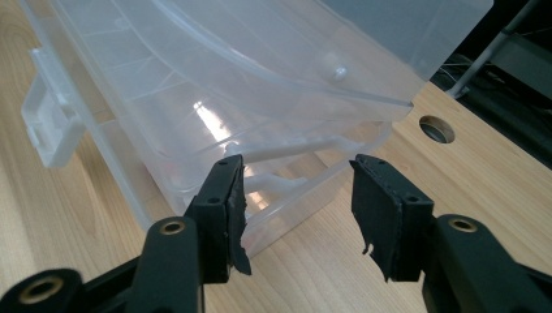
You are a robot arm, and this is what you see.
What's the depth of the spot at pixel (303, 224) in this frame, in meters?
0.257m
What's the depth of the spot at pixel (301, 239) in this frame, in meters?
0.249m
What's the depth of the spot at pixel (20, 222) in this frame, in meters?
0.218m
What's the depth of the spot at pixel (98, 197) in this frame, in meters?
0.240m
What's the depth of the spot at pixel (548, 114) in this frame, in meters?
1.585m
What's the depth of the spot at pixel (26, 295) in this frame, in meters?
0.051m
